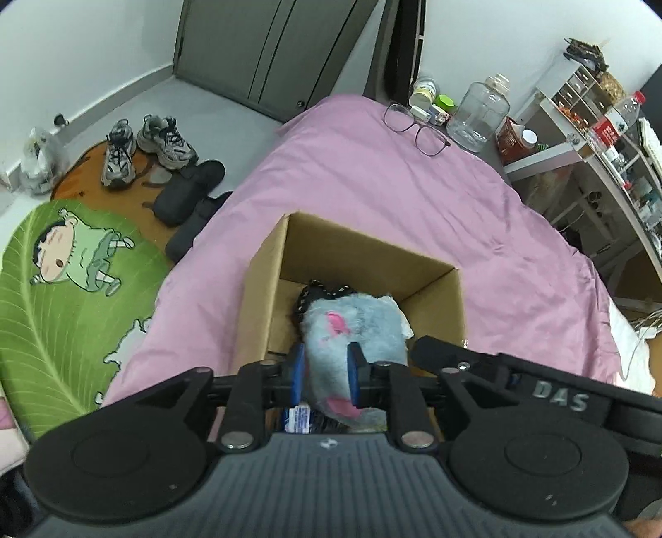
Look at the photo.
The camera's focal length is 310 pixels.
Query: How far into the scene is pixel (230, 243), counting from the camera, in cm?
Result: 29.0cm
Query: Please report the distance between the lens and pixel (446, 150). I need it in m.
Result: 0.539m
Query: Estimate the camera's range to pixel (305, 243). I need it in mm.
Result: 239mm
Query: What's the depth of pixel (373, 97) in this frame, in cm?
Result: 61.3cm
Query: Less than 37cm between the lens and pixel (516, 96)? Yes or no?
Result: no
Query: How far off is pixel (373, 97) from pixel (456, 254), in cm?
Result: 43.3cm
